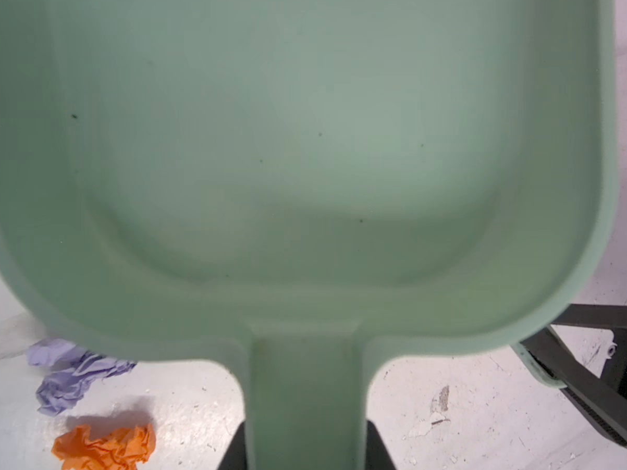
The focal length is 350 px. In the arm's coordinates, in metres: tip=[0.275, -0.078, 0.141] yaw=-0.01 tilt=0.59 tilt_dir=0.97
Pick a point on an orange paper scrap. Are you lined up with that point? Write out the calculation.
Orange paper scrap: pixel (107, 457)
Going straight down, the gripper lands at: (305, 446)
Offset right in the picture ≈ -0.064 m
Offset up in the picture ≈ -0.049 m
Picture right, in the arm's axes = (cos(yaw), sin(yaw)) = (cos(-0.01), sin(-0.01)) = (1.000, -0.010)
Picture up, in the arm's axes = (-sin(yaw), cos(yaw)) = (0.010, 1.000)
Move = offset right * picture right + offset up * picture up = -0.064 * (1.000, -0.010) + (-0.049) * (0.010, 1.000) = (-0.064, -0.048) m
Target = tip + move = (0.275, -0.078) + (-0.064, -0.048) = (0.211, -0.126) m
Distance to move = sqrt((-0.064)^2 + (-0.048)^2) = 0.080 m
Lined up (within 0.02 m)? 0.080 >= 0.02, so no
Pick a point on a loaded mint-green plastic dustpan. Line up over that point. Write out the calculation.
Loaded mint-green plastic dustpan: pixel (346, 79)
Going straight down, the gripper lands at: (305, 446)
Offset right in the picture ≈ 0.011 m
Offset up in the picture ≈ 0.092 m
Picture right, in the arm's axes = (cos(yaw), sin(yaw)) = (cos(-0.01), sin(-0.01)) = (1.000, -0.010)
Picture up, in the arm's axes = (-sin(yaw), cos(yaw)) = (0.010, 1.000)
Move = offset right * picture right + offset up * picture up = 0.011 * (1.000, -0.010) + 0.092 * (0.010, 1.000) = (0.012, 0.092) m
Target = tip + move = (0.275, -0.078) + (0.012, 0.092) = (0.287, 0.014) m
Distance to move = sqrt(0.012^2 + 0.092^2) = 0.093 m
Lined up already (within 0.02 m)? 0.093 >= 0.02, so no
